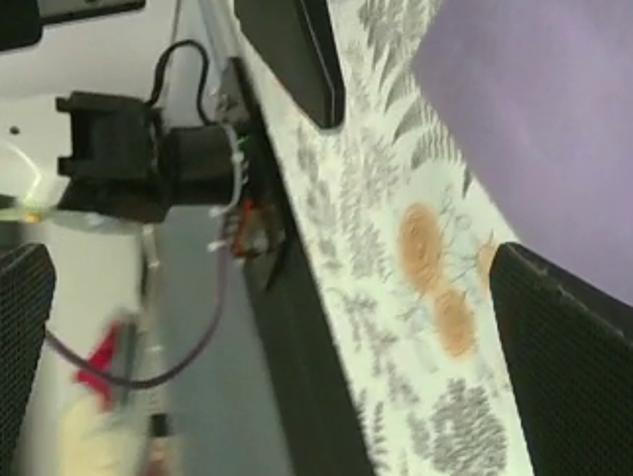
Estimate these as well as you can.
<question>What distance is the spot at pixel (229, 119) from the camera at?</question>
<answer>It's about 63.3 cm away.</answer>
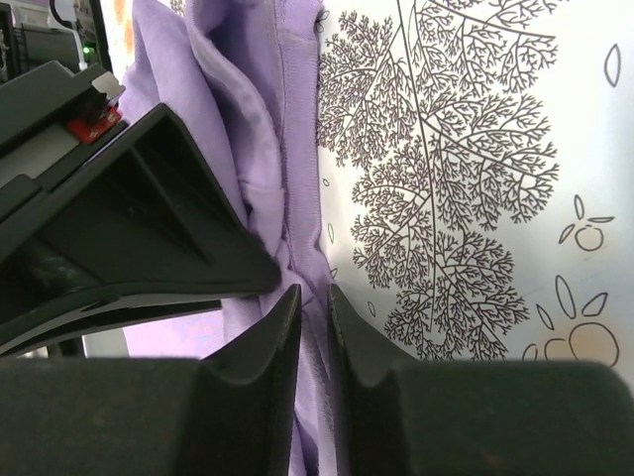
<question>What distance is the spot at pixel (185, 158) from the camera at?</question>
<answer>It's about 13.2 cm away.</answer>
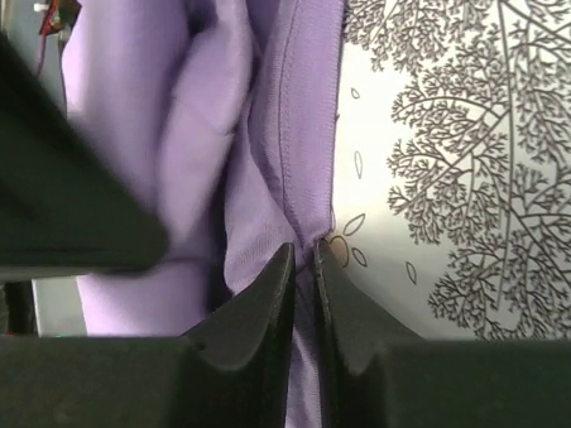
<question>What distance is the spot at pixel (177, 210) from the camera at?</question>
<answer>It's about 14.7 cm away.</answer>
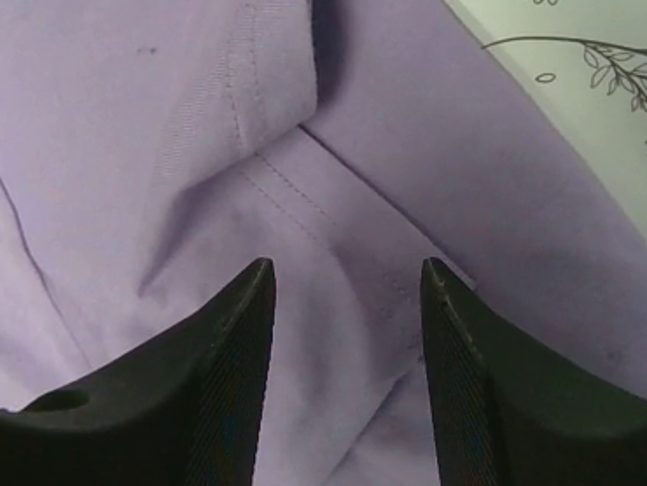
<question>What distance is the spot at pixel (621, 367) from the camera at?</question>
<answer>It's about 13.4 cm away.</answer>
